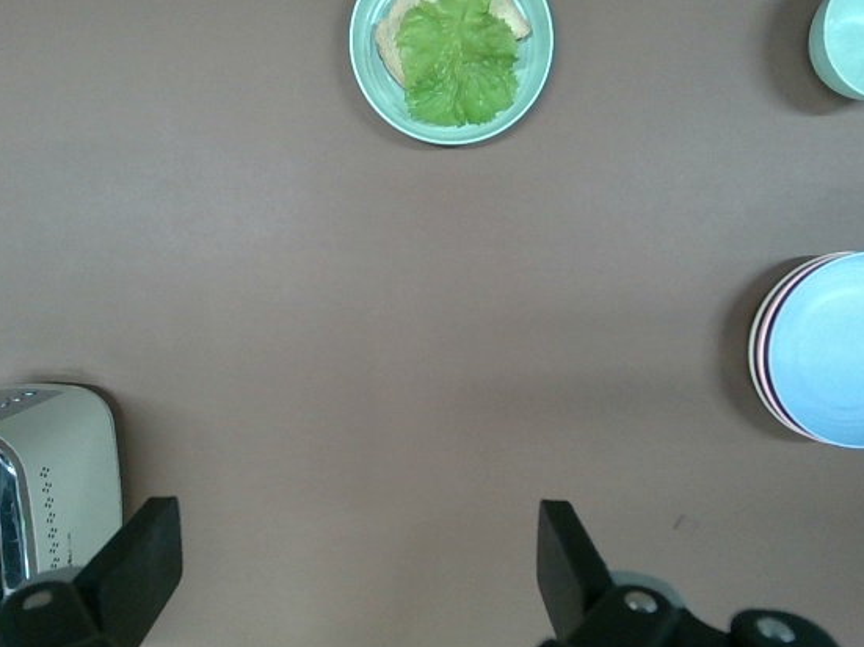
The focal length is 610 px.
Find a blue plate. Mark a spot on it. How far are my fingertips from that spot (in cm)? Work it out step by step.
Where the fingertips would meet: at (358, 537), depth ≈ 16.4 cm
Blue plate: at (838, 348), depth ≈ 62.7 cm
Forward = object depth - fingertip depth = 62.7 - 16.4 = 46.3 cm
Right of the fingertips ≈ 46.9 cm
Down from the fingertips ≈ -1.9 cm
Straight-line distance = sqrt(forward^2 + right^2 + down^2) = sqrt(46.3^2 + 46.9^2 + (-1.9)^2) = 65.9 cm
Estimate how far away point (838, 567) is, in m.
0.669
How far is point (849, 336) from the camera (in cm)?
62.6
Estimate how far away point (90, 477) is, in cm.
56.5
